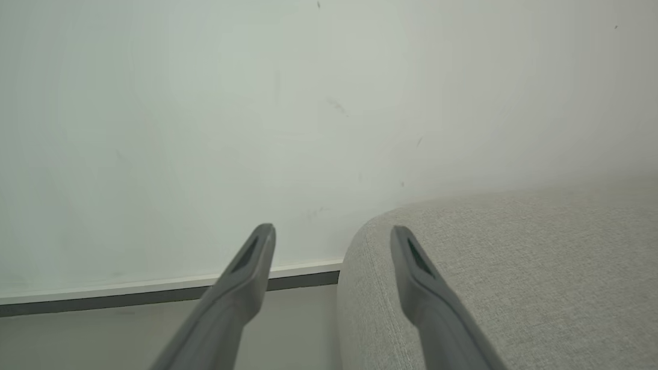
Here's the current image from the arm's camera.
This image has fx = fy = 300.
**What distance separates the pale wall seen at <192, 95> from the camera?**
Around 53 centimetres

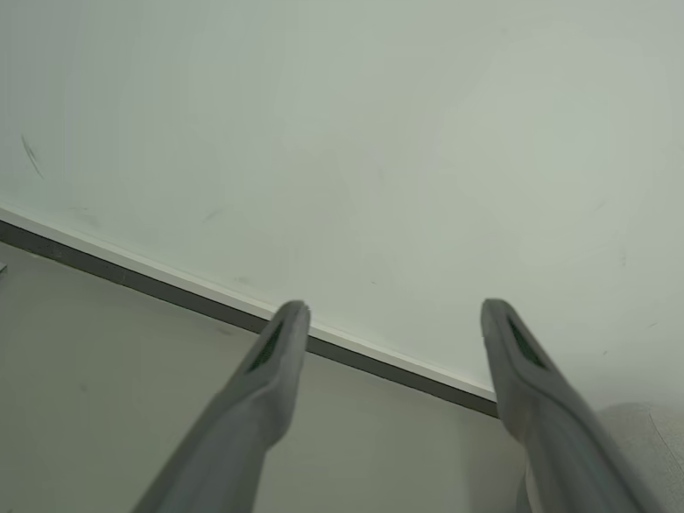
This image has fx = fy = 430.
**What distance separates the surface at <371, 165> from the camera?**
Around 63 centimetres

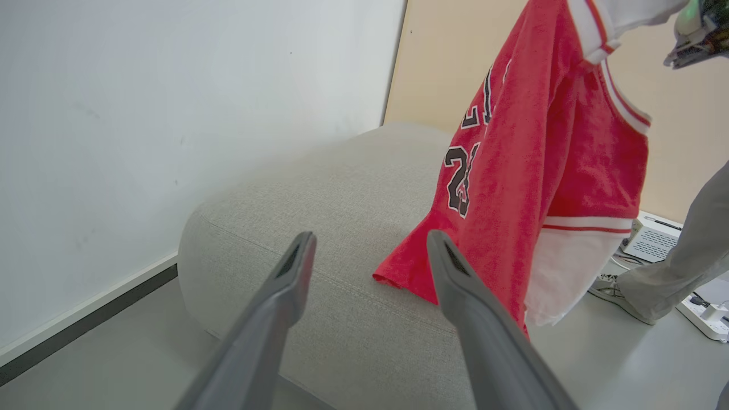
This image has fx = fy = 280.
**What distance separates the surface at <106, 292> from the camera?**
Around 57 centimetres

